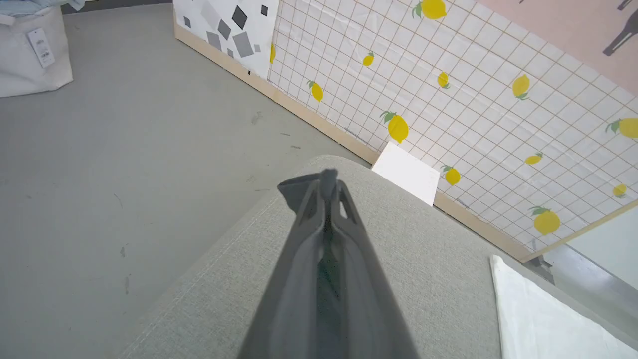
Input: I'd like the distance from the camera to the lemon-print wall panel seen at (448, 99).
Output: 0.76 m
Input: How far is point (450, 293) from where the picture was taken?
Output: 0.32 m
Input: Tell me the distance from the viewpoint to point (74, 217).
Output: 0.58 m
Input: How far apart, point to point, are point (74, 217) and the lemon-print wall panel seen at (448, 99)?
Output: 1.08 m
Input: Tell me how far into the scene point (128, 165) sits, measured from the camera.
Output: 0.72 m
